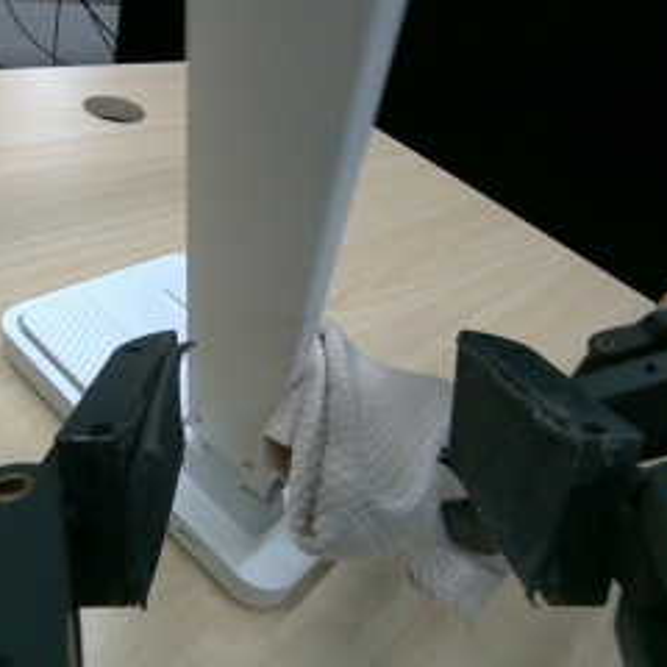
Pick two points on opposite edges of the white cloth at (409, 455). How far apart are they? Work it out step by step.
True span ~ 5.4 cm
Edges: (358, 556), (447, 383)
Span in the image = sqrt((447 - 358)**2 + (556 - 383)**2) = 195 px
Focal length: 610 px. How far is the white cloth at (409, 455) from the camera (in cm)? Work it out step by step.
Depth = focal length * true span / span in the image = 610 * 5.4 / 195 = 16.9 cm
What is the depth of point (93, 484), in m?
0.07
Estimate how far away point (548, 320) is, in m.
0.42
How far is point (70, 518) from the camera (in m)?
0.07
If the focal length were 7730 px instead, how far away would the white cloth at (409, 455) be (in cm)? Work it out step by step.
Depth = focal length * true span / span in the image = 7730 * 5.4 / 195 = 214.1 cm
